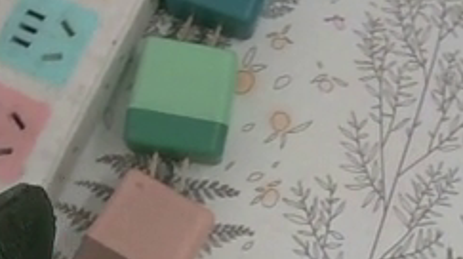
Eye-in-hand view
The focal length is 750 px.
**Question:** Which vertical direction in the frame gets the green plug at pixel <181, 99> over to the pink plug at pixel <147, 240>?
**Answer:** down

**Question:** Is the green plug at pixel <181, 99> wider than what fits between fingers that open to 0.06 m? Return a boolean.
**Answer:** False

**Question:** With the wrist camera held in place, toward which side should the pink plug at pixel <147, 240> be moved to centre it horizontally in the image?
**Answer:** right

